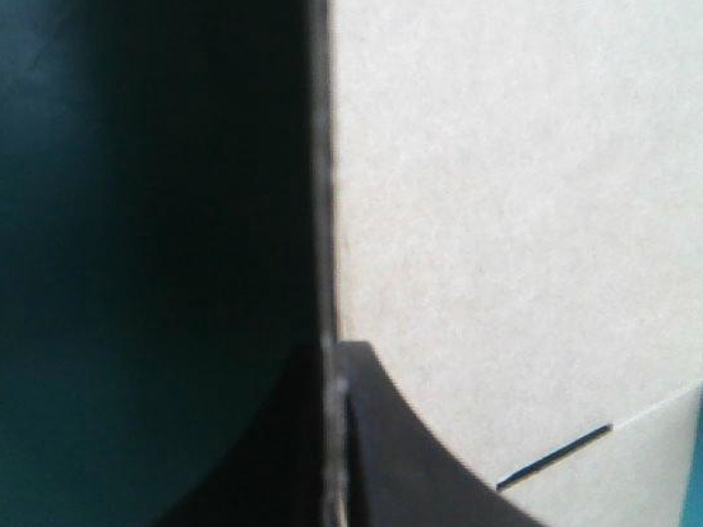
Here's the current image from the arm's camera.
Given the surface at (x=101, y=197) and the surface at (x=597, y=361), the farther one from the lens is the surface at (x=597, y=361).
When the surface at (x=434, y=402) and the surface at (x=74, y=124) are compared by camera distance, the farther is the surface at (x=434, y=402).
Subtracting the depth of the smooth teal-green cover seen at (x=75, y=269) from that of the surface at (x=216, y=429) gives 3.1 cm.
